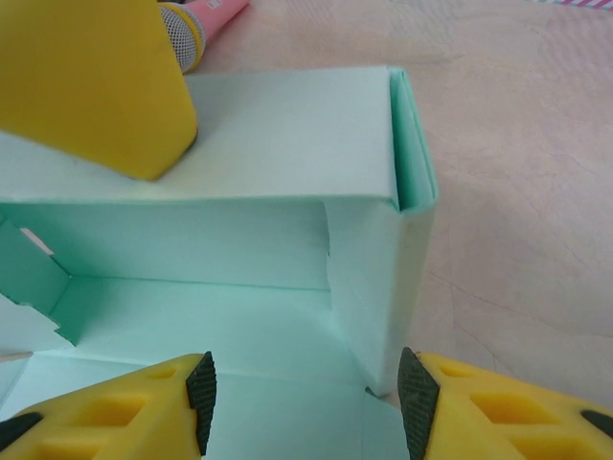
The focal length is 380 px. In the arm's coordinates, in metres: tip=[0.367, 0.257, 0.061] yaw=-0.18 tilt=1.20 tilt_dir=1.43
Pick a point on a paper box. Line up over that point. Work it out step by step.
Paper box: at (139, 258)
Going straight down, the gripper lands at: (321, 428)
Error right in the image ≈ -0.072 m
Error up in the image ≈ 0.060 m
Image right, in the arm's axes = (cos(yaw), sin(yaw)) = (cos(-0.18), sin(-0.18)) = (0.984, -0.179)
Image up, in the arm's axes = (-sin(yaw), cos(yaw)) = (0.179, 0.984)
Move = error right × image right + error up × image up = -0.072 × (0.984, -0.179) + 0.060 × (0.179, 0.984) = (-0.060, 0.072) m
Target = tip + move = (0.367, 0.257) + (-0.060, 0.072) = (0.307, 0.329) m
Length of the move = √((-0.060)² + 0.072²) = 0.094 m
Lined up before moving (within 0.02 m)? 0.094 ≥ 0.02, so no
